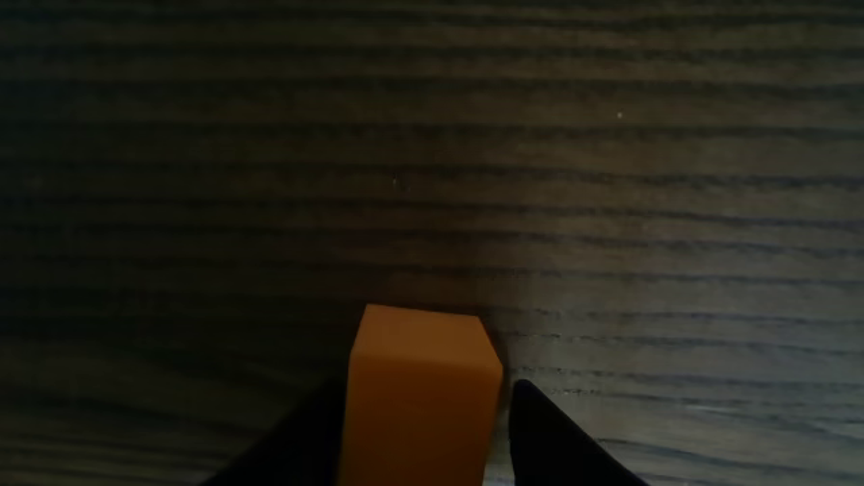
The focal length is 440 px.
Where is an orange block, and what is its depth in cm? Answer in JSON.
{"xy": [424, 371], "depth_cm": 7.6}
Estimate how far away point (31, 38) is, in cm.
9.3
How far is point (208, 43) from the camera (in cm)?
9.4
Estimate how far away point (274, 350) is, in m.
0.103
